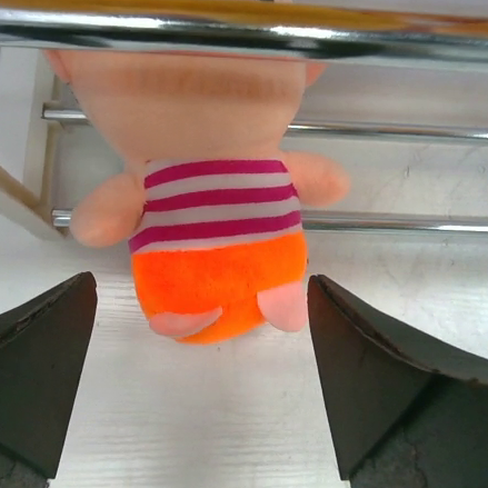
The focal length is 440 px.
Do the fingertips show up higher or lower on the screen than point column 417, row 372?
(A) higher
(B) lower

(A) higher

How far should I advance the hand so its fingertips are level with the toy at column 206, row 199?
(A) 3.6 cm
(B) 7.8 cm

(A) 3.6 cm

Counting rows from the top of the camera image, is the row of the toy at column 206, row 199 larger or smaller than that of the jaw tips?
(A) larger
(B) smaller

(B) smaller

